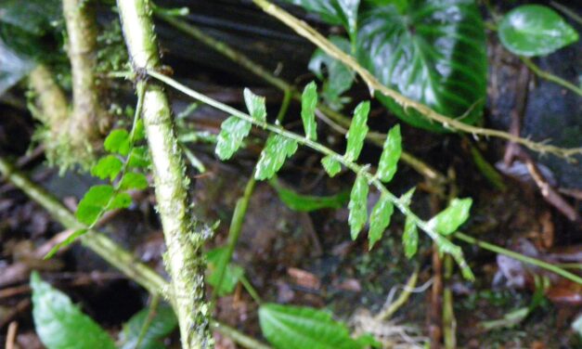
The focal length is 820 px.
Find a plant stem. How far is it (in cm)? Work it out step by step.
Pixel: (337, 157)
Edge pixels: (148, 71), (473, 277)
Size in pixels = √((473 - 148)² + (277 - 71)²) = 385 px
Real size ≈ 16.3 cm
Distance from the camera = focal length × real size / size in pixels = 820 × 16.3 / 385 = 34.7 cm
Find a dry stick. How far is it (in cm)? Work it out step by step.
Pixel: (291, 89)
Edge pixels: (154, 11), (444, 181)
Size in pixels = √((444 - 154)² + (181 - 11)²) = 336 px
Real size ≈ 21.0 cm
Distance from the camera = focal length × real size / size in pixels = 820 × 21.0 / 336 = 51.2 cm
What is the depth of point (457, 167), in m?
0.56
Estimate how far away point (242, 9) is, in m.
0.49
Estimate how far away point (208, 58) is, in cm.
51.7
